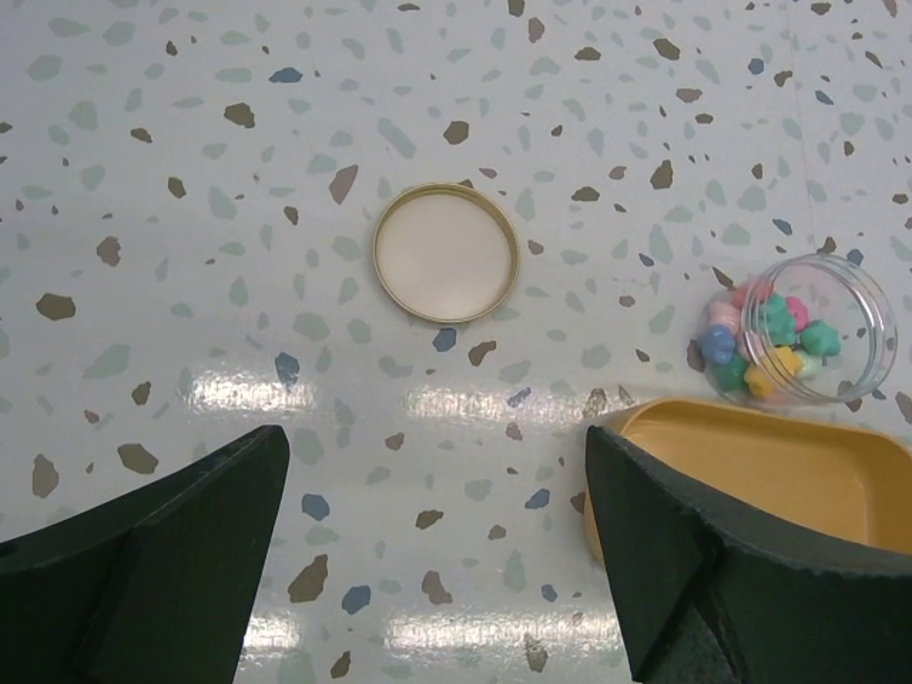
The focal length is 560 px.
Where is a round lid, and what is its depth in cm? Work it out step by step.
Pixel: (445, 242)
Edges: (375, 253), (517, 253)
Apparent size = 517 − 375 = 142 px
Actual size ≈ 8.5 cm
Depth = focal length × actual size ÷ apparent size = 560 × 8.5 ÷ 142 = 33.5 cm
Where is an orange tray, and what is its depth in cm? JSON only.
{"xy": [837, 480], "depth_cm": 34.0}
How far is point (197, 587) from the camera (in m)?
0.096
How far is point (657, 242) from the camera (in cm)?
35.7
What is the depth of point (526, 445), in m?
0.314
